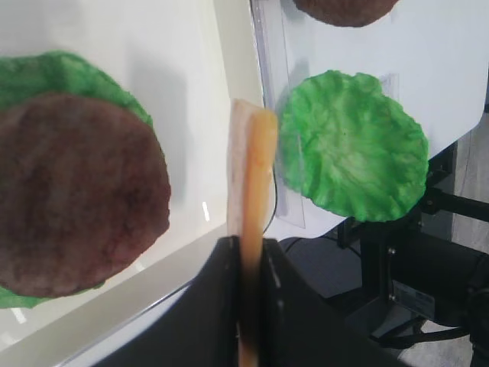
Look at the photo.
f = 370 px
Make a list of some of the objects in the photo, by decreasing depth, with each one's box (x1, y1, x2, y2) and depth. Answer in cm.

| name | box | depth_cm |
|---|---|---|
| green lettuce leaf | [280, 71, 429, 222] | 27.6 |
| brown round patty | [0, 94, 170, 297] | 16.2 |
| green lettuce leaf | [0, 50, 152, 309] | 15.7 |

